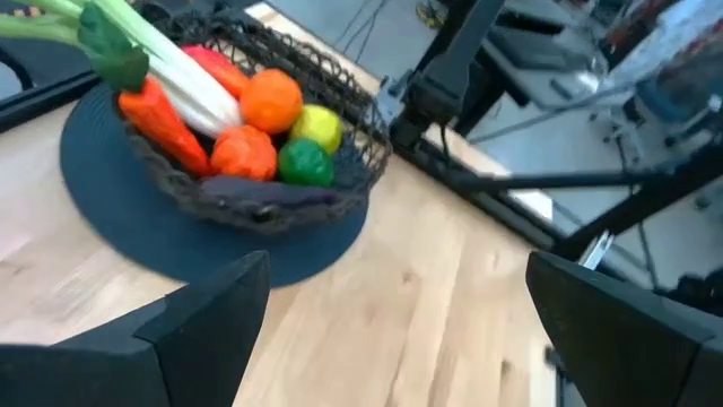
- depth reading for the spot at pixel (479, 184): 0.631 m
- the basket located at (226, 198) distance to camera: 0.327 m
- the spot at pixel (682, 36) z-depth: 4.127 m
- closer one (the spot at pixel (237, 191), the spot at pixel (420, 239)): The spot at pixel (237, 191)
- the spot at pixel (665, 387) depth from viewpoint: 0.063 m
- the spot at pixel (198, 294) camera range: 0.078 m
- depth of the spot at pixel (697, 221): 3.558 m
